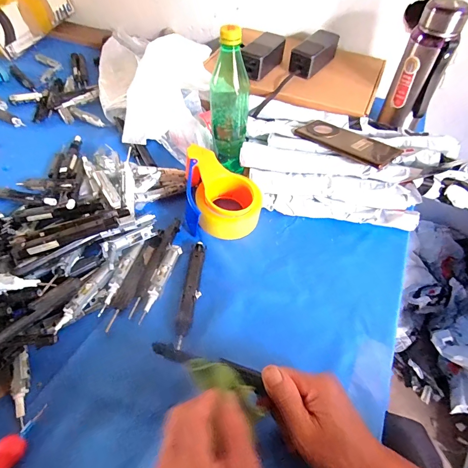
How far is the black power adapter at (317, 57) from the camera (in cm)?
71.7
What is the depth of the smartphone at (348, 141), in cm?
54.9
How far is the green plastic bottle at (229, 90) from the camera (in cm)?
52.4
